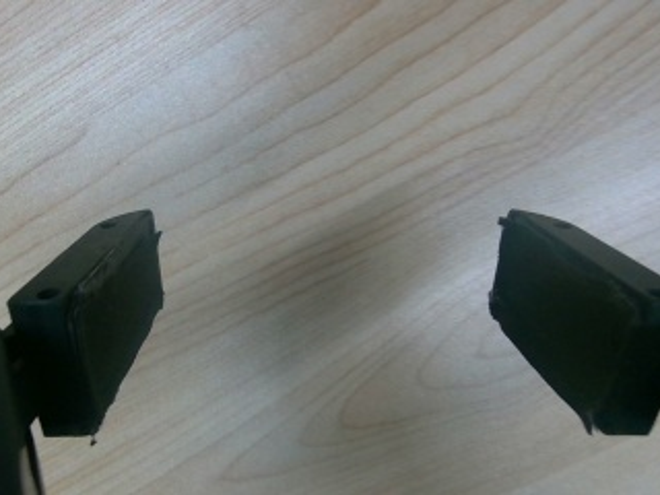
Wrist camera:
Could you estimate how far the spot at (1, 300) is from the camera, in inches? Maybe 6.0 inches.
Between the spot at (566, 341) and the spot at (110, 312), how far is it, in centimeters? Estimated: 8.3 centimeters.
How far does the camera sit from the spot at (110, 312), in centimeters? I'd say 7.9 centimeters.
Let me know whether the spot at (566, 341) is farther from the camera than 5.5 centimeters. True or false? true
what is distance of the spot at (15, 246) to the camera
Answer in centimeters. Depth: 15.1 centimeters.
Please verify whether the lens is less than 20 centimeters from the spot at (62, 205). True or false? true
